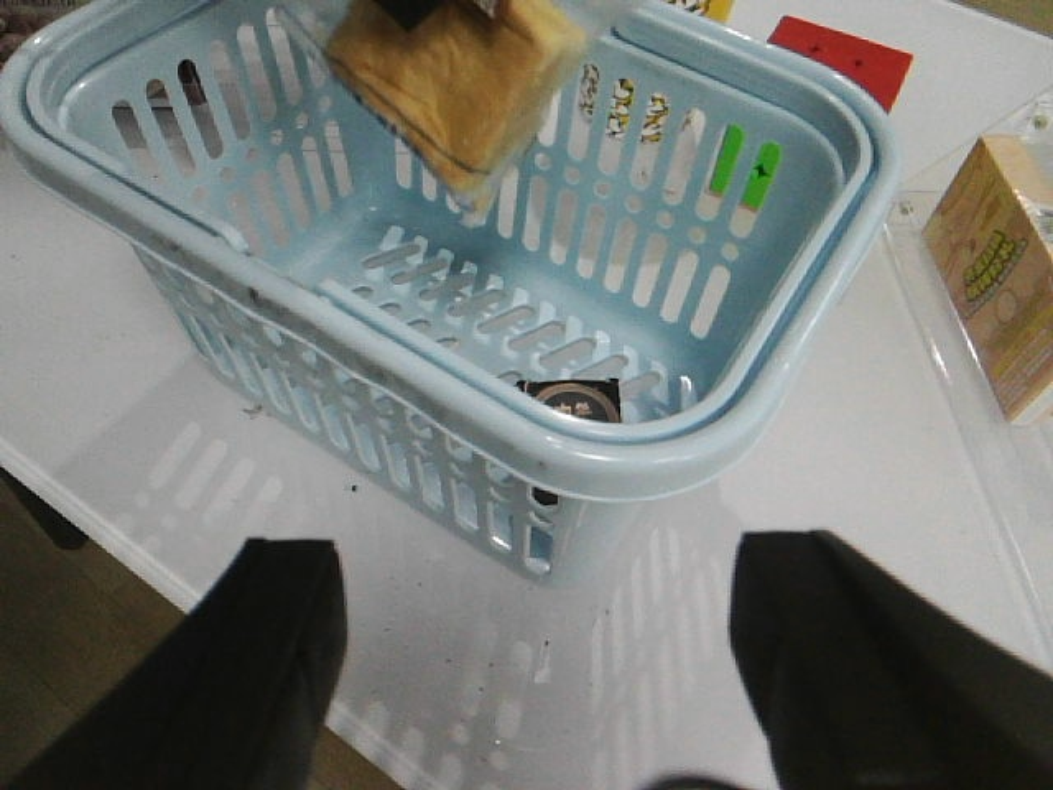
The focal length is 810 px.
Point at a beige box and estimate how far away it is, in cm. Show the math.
Position in the image: (992, 254)
Edge pixels: (988, 137), (988, 377)
Size in pixels = 377 - 137 = 240 px
Real size ≈ 14.3 cm
Depth = focal length × real size / size in pixels = 810 × 14.3 / 240 = 48.3 cm
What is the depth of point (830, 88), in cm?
33.8
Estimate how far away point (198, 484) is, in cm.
41.9
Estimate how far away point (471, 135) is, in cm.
29.3
